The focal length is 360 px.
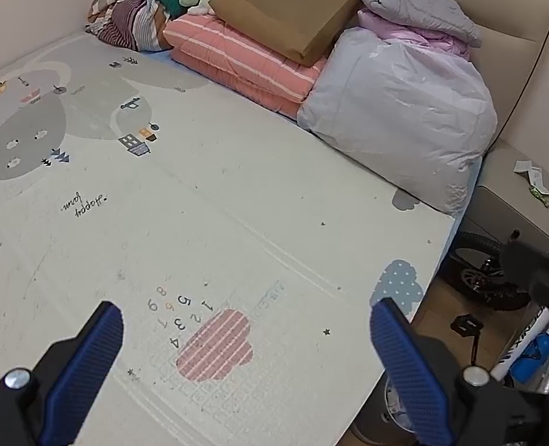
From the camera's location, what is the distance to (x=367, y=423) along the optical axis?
2.886 ft

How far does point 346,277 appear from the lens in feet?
2.425

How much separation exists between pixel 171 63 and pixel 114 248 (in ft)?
2.672

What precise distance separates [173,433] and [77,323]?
277 mm

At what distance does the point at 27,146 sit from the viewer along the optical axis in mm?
848

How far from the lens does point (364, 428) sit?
900 millimetres

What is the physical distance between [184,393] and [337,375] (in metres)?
0.275

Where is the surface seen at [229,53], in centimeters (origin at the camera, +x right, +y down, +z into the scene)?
(-13.2, -51.8, 100.1)

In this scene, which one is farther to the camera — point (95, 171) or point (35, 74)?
point (35, 74)

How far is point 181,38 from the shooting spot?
1.071m

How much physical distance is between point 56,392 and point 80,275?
2.207 feet

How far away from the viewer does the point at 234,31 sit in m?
1.010

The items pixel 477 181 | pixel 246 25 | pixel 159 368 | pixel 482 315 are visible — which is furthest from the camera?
pixel 482 315

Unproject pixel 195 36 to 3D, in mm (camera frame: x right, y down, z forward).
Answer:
(-252, -615, 1044)

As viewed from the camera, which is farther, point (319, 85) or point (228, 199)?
point (319, 85)

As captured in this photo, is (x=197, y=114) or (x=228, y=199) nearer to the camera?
(x=228, y=199)

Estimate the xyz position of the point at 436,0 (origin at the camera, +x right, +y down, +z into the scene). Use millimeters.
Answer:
(489, -637, 816)

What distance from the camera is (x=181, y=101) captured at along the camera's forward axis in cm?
103.9

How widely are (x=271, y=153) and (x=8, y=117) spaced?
0.904 meters

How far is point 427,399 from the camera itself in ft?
0.257

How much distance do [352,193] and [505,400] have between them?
33.14 inches

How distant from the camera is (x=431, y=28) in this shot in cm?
78.8

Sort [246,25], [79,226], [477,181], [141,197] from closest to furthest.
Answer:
[79,226] < [141,197] < [246,25] < [477,181]
